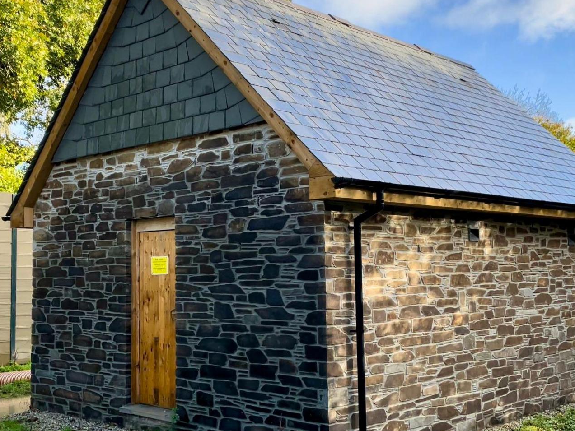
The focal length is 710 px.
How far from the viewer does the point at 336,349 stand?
6797 millimetres

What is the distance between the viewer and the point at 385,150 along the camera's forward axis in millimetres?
7723

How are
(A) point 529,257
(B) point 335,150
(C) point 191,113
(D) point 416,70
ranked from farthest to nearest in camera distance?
(D) point 416,70, (A) point 529,257, (C) point 191,113, (B) point 335,150

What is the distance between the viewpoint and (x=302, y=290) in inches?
274

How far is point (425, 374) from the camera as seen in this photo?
784 cm

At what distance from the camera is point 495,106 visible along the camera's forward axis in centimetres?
1261

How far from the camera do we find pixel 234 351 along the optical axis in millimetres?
7544

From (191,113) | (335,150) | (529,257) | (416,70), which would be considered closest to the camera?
(335,150)

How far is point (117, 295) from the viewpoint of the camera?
9.03m

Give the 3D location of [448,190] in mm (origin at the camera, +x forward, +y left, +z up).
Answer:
(7559, -1706, 264)

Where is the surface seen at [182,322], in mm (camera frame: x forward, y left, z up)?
(8111, 1205, -1225)

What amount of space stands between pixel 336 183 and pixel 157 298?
3.35 metres

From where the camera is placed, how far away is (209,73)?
8015 mm

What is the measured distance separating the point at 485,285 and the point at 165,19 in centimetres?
514

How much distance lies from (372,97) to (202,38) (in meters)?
2.45

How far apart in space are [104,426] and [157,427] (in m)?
1.00

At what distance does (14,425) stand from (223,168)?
13.9 ft

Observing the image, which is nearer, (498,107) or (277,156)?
(277,156)

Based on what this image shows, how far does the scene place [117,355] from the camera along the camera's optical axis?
8.98 meters

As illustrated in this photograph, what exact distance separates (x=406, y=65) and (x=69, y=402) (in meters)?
7.37

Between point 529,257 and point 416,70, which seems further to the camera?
point 416,70

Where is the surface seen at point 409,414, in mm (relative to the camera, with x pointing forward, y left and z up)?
(7575, -1295, -2113)

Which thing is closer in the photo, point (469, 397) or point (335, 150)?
point (335, 150)
